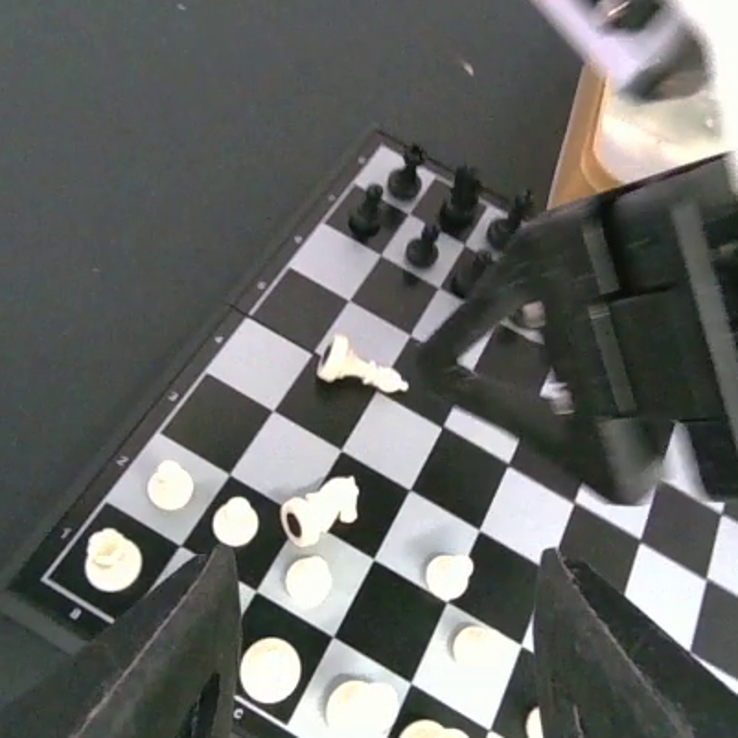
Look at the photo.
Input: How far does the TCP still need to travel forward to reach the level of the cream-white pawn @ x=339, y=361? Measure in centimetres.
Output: Roughly 18.6 cm ahead of the tips.
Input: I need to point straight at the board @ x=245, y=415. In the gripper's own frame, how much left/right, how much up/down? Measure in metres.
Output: The alignment correction needed for the board @ x=245, y=415 in the end effector's frame is 0.059 m left and 0.077 m down.
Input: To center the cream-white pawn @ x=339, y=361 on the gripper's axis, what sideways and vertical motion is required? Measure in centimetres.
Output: Aligning the claw with the cream-white pawn @ x=339, y=361 in the tool frame takes 2.2 cm left and 5.9 cm down.
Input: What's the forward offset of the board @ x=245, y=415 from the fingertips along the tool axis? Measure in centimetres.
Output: Roughly 17.3 cm ahead of the tips.
